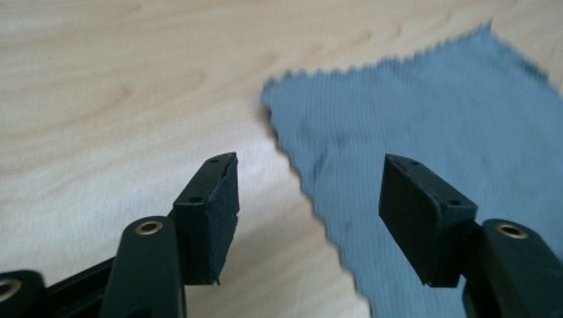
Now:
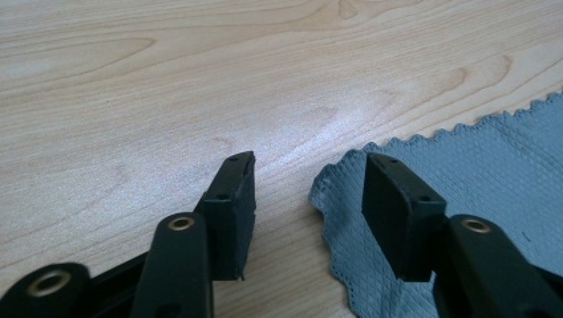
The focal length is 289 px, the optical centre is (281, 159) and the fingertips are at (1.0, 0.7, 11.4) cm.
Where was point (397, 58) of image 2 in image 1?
[322, 22]
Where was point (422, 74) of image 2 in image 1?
[339, 32]
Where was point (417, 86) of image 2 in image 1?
[335, 39]
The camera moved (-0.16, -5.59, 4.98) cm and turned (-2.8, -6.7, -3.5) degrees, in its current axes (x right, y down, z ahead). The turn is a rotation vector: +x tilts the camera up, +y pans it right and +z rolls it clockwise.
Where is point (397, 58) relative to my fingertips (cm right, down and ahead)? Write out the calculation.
Same point in image 1: (322, 22)
Lens distortion: small
Without the rotation = (322, 22) rotated by (2.8, 6.7, 3.5) degrees = (368, 4)
Shift in y = 4 - 58 = -54 px
Pixels from centre = 4 - 159 = -155 px
Depth = (focal length × move down - pixels from centre × move ahead) / shift = (289 × (-5.59) - (-155) × 4.98) / (-54) = (-1615.51 - (-771.9)) / (-54) = -843.61 / (-54) = 15.6 cm
Right of the camera = (x - centre x) × depth / focal length = (397 - 281) × 15.6 / 289 = 6.3 cm
Down from the camera = (y - centre y) × depth / focal length = (58 - 159) × 15.6 / 289 = -5.5 cm
From the fingertips = (right, down, depth) - fingertips = (6.3, -5.5, 15.6) - (1.0, 0.7, 11.4) = (5.3, -6.2, 4.2) cm
If I closed now, would that point be between the fingertips? no
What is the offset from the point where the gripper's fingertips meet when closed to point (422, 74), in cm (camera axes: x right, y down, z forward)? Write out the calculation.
Same point in image 1: (339, 32)
Lens distortion: small
Without the rotation = (339, 32) rotated by (2.8, 6.7, 3.5) degrees = (386, 15)
Shift in y = 15 - 74 = -59 px
Pixels from centre = 15 - 159 = -144 px
Depth = (focal length × move down - pixels from centre × move ahead) / shift = (289 × (-5.59) - (-144) × 4.98) / (-59) = (-1615.51 - (-717.12)) / (-59) = -898.39 / (-59) = 15.2 cm
Right of the camera = (x - centre x) × depth / focal length = (422 - 281) × 15.2 / 289 = 7.4 cm
Down from the camera = (y - centre y) × depth / focal length = (74 - 159) × 15.2 / 289 = -4.5 cm
From the fingertips = (right, down, depth) - fingertips = (7.4, -4.5, 15.2) - (1.0, 0.7, 11.4) = (6.4, -5.2, 3.8) cm
If I closed now, would that point be between the fingertips? no
